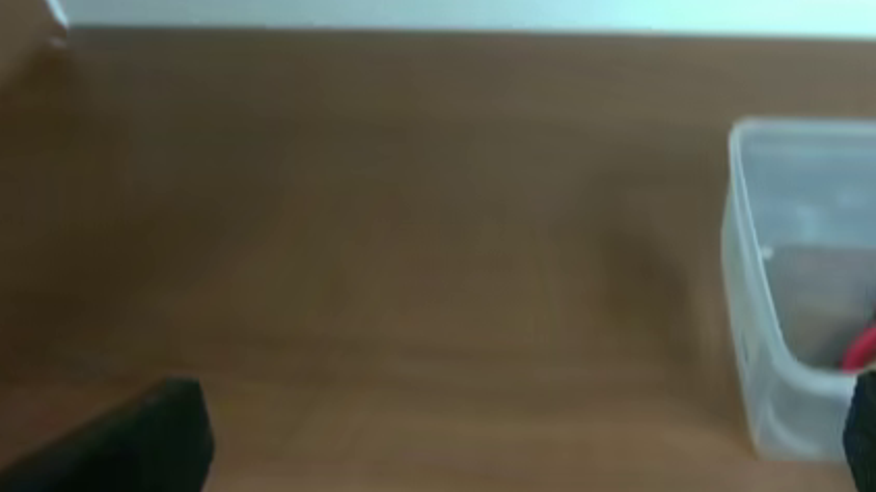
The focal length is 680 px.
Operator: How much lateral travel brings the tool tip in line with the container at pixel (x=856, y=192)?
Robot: Around 8.4 inches to the right.
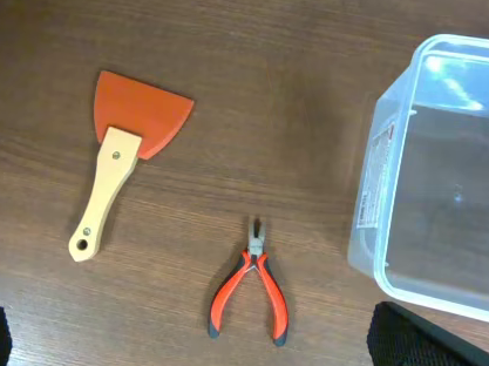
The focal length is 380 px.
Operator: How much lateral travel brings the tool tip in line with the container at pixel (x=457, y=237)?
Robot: Around 9.4 inches to the right.
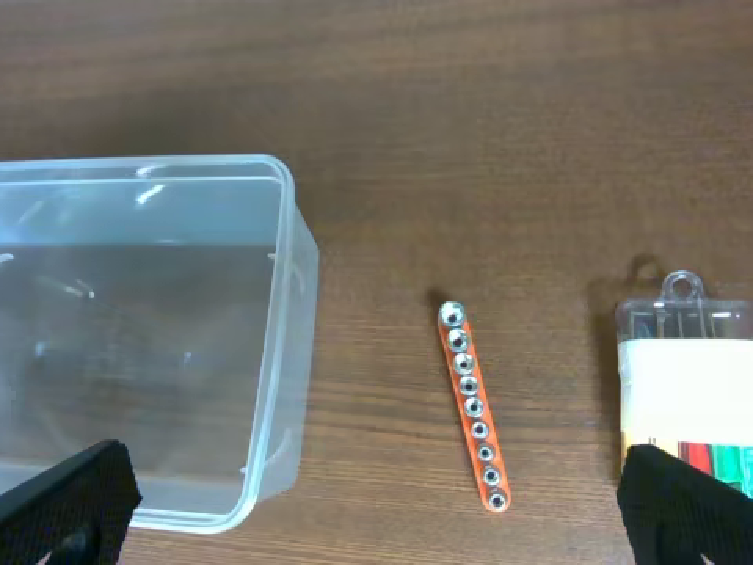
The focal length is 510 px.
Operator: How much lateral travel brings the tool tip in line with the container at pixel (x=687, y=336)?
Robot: Around 6.6 inches to the right.
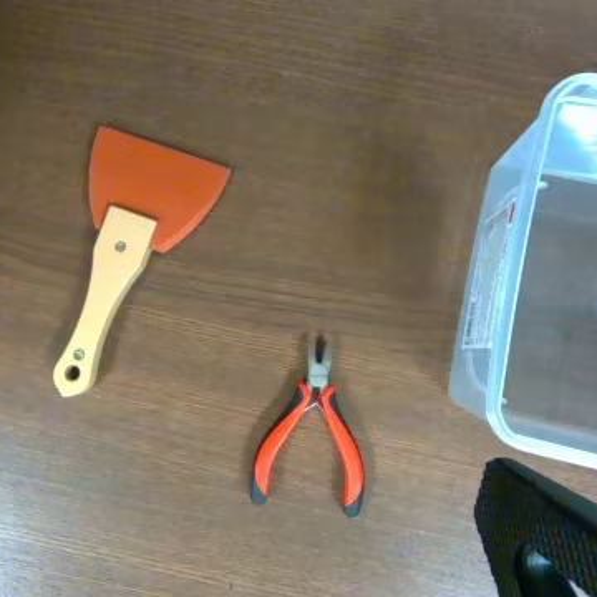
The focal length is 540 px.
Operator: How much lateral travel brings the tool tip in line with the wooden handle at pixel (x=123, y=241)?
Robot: Around 2.7 inches to the left.
